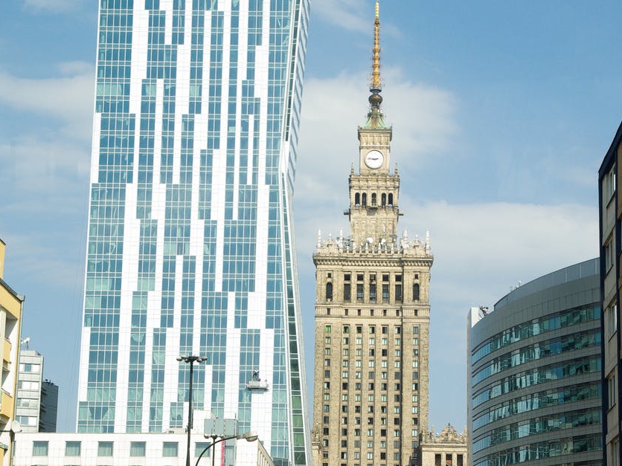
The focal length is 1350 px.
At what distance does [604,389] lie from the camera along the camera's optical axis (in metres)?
60.5

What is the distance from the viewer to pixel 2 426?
2277 inches

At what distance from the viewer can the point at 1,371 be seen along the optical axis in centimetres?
5705

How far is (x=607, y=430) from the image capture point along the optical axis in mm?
60471

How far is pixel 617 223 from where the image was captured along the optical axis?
5720 cm

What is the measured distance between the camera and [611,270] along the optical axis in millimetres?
59224

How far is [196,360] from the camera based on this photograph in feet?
212

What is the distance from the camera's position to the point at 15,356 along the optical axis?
59924mm

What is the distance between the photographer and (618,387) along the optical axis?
5555 cm

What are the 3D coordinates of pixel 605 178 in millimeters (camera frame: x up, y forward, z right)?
(2539, 62617, 13751)
